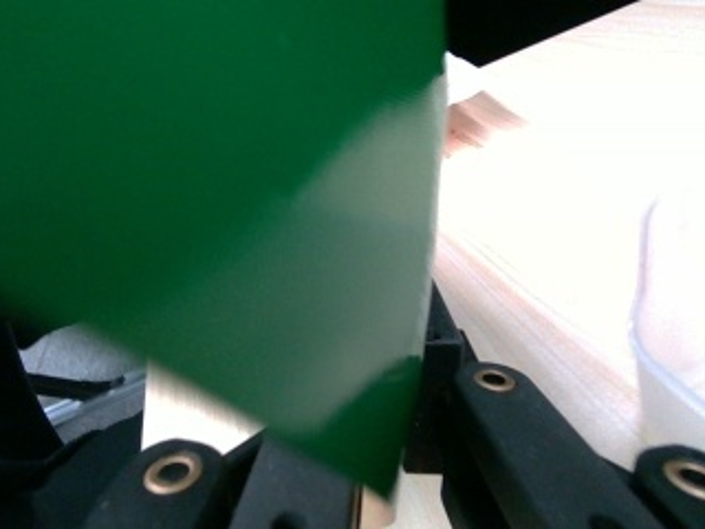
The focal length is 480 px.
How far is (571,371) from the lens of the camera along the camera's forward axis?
8.49 inches

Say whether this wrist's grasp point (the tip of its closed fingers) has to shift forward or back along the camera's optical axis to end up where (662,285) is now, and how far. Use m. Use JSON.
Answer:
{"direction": "forward", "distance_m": 0.125}

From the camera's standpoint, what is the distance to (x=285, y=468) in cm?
5.5

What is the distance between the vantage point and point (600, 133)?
1.179ft

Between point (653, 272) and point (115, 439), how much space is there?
1.178 feet

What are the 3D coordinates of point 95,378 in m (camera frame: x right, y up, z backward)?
(-0.680, -0.300, -1.236)

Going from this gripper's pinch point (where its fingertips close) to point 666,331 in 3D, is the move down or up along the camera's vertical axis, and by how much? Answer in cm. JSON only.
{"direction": "down", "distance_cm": 2.3}

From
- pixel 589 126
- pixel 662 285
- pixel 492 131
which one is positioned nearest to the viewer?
pixel 662 285

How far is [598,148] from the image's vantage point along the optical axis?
345 mm

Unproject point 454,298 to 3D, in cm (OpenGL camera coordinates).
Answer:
(5.7, -1.9, -27.1)

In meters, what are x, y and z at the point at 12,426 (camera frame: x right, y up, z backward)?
(-0.289, -0.138, -0.392)

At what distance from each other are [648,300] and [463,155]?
199 mm

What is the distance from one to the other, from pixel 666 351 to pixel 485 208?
147 mm

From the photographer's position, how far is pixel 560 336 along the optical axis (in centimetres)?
23.2

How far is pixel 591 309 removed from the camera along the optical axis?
238mm

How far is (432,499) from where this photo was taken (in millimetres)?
190

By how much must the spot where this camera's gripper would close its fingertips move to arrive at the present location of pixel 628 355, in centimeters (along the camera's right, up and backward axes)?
(11.6, -3.4, -10.1)

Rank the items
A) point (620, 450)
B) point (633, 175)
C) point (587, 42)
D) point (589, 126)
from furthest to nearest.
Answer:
1. point (587, 42)
2. point (589, 126)
3. point (633, 175)
4. point (620, 450)

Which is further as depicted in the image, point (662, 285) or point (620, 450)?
point (662, 285)

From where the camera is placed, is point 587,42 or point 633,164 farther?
point 587,42

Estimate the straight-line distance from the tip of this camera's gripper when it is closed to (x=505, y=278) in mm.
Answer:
179

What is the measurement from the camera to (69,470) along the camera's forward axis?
13.03 inches

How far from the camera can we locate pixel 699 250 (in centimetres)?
24.8

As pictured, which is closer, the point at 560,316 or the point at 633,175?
the point at 560,316

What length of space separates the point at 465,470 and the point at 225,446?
190 millimetres

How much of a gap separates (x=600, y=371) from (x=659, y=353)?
26mm

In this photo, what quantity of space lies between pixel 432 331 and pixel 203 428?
0.205m
